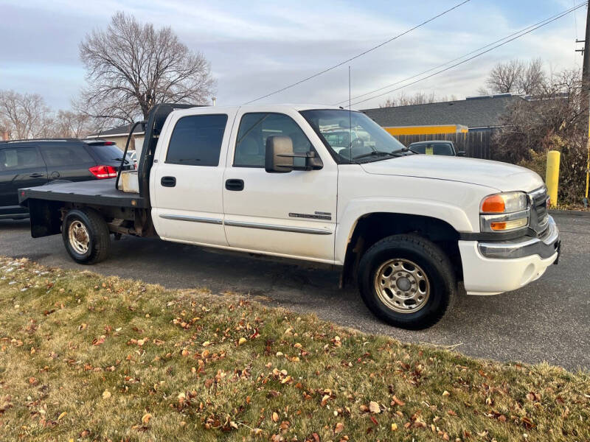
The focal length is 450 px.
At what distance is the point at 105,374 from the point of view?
3.25m

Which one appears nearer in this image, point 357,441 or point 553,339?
point 357,441

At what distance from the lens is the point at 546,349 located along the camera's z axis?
11.6 feet

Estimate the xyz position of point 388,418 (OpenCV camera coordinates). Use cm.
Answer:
(55, 116, 265)

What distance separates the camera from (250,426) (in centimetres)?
262

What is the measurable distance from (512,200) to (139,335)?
3.30 metres

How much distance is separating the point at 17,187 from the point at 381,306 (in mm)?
8262

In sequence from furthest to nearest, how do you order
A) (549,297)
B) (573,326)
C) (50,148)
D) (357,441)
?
(50,148)
(549,297)
(573,326)
(357,441)

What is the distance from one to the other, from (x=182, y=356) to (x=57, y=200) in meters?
4.05

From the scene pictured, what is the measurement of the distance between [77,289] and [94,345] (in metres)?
1.52

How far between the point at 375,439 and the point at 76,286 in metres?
3.92

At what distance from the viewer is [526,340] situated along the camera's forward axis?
3703mm

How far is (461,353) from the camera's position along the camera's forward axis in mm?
3516

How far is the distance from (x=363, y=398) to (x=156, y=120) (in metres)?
4.21

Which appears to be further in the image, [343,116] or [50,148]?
[50,148]

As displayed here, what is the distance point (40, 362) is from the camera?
11.5 feet

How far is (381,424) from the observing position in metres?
2.60

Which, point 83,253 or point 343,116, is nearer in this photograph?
point 343,116

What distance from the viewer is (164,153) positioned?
532cm

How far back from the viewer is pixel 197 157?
5078 millimetres

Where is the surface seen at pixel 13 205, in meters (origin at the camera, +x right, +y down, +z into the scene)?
(-5.72, -0.31, 9.14)

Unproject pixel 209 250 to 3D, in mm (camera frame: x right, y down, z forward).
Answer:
(-1002, 351, 5285)

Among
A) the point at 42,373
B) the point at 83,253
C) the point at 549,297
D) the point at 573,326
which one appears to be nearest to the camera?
the point at 42,373
